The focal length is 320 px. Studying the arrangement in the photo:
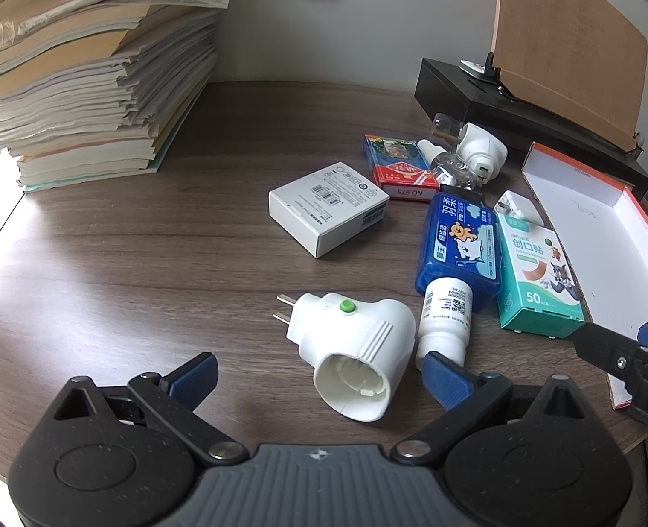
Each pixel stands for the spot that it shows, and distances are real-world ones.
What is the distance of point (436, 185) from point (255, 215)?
16.3cm

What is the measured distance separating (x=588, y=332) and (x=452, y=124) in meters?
0.273

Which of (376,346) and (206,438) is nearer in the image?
(206,438)

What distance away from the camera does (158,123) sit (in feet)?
0.844

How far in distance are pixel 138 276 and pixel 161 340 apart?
0.058 m

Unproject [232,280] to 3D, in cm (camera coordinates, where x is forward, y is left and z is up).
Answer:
(21.0, 6.2, -1.1)

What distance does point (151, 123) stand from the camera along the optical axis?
244 mm

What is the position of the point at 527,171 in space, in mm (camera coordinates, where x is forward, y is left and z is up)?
(356, -277, 129)

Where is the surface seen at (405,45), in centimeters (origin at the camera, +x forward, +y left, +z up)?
(42.6, -13.4, 36.5)

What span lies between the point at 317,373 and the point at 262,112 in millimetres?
350

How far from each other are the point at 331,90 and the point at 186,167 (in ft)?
0.917

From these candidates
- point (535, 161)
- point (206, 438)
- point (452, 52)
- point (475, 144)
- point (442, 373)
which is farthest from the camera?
point (452, 52)

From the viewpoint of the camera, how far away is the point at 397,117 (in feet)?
1.328

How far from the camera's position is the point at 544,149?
0.327 m

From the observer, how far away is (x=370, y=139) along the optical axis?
31.3cm

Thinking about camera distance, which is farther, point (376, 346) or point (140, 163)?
point (140, 163)

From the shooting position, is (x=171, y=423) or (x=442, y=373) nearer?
(x=171, y=423)

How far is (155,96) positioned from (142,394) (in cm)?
29.7

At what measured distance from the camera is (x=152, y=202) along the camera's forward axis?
25.4 centimetres

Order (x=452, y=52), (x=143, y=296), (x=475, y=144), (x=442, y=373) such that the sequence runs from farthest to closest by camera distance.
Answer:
1. (x=452, y=52)
2. (x=475, y=144)
3. (x=143, y=296)
4. (x=442, y=373)

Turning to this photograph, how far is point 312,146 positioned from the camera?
0.327 m

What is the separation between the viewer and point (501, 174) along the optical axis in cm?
34.7

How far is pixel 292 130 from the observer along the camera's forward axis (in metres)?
0.348
